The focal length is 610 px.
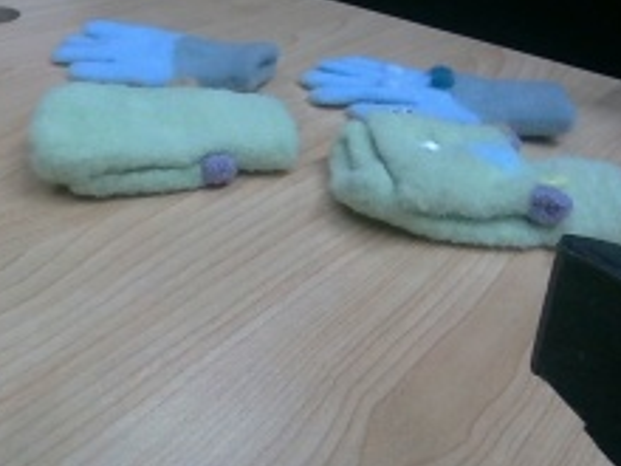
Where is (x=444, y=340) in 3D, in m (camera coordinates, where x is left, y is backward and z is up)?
(-0.040, -0.199, -0.033)

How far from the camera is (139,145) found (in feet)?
0.760

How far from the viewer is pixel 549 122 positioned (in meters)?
0.329

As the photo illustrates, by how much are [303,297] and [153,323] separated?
0.165 feet

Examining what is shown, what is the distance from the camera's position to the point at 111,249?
0.207 m

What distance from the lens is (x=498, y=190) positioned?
240 millimetres

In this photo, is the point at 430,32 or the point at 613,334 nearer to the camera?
the point at 613,334

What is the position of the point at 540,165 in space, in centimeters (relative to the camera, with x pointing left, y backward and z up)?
(-9.1, -27.0, 2.7)

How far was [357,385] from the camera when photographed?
6.94 inches

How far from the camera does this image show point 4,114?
0.280 meters

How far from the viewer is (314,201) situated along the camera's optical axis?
10.02 inches

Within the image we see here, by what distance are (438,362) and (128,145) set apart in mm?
135

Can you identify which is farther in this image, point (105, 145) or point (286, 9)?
point (286, 9)

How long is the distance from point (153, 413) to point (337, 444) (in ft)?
0.155

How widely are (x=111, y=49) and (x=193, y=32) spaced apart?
0.280 feet

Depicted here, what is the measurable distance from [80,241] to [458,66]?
0.299 m

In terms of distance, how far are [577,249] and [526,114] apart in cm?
25.2

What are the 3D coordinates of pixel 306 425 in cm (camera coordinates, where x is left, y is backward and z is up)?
(0.2, -16.1, -5.0)

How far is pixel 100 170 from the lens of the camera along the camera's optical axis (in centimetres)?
22.4

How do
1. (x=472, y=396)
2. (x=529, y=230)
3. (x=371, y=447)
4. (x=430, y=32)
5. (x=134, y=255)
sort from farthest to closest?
(x=430, y=32) > (x=529, y=230) > (x=134, y=255) > (x=472, y=396) > (x=371, y=447)

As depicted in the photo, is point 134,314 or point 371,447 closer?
point 371,447

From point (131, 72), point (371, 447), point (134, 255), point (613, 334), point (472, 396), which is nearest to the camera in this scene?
point (613, 334)

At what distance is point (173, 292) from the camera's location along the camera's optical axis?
0.194m
